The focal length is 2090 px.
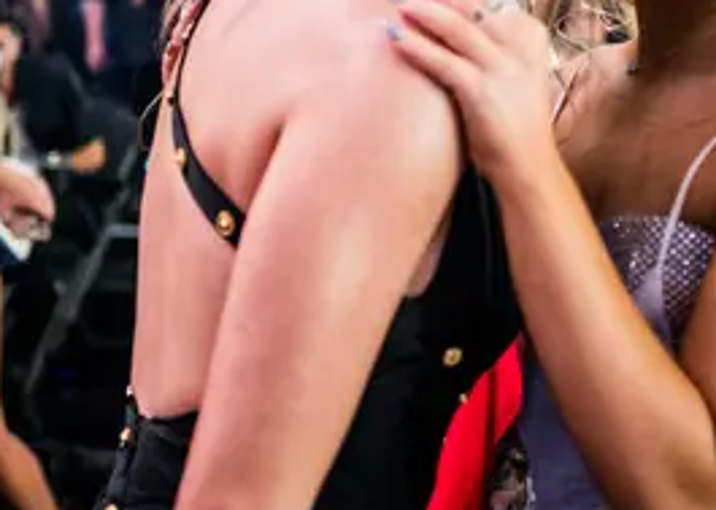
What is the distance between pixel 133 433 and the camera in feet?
4.68

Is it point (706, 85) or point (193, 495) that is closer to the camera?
point (193, 495)

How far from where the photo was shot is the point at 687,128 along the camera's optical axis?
63.8 inches

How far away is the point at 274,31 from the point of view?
50.8 inches

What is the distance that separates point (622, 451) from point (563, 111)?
479 millimetres

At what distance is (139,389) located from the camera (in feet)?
4.69

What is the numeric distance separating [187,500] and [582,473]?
0.45 m

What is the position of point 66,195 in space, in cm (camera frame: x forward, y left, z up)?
(714, 98, 20)

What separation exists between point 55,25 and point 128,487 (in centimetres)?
809

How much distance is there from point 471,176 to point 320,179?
0.15m

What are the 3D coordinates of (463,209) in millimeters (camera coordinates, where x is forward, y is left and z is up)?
(1332, -67, 29)

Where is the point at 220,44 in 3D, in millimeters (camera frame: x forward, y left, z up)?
(1333, 87, 134)

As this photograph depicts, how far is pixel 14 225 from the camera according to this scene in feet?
16.8

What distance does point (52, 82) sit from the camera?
7.20 m

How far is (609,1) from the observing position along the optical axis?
185 cm

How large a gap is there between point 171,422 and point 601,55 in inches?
25.0

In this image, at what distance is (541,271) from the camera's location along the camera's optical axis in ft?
4.31

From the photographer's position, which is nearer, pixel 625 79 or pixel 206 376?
pixel 206 376

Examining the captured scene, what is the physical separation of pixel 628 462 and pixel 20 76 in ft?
19.8

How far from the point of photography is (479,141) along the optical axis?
1267 millimetres

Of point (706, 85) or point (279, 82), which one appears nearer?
point (279, 82)
